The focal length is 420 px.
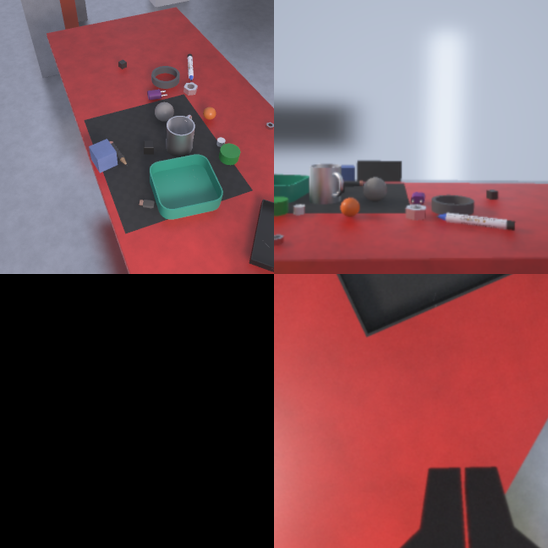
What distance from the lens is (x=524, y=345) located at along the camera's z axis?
13.49 inches

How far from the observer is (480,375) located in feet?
1.145

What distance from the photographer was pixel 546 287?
1.069 feet

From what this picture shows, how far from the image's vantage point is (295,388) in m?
0.340

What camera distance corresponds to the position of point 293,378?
337 mm

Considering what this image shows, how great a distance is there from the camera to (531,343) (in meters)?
0.342

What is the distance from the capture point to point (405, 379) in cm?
34.5
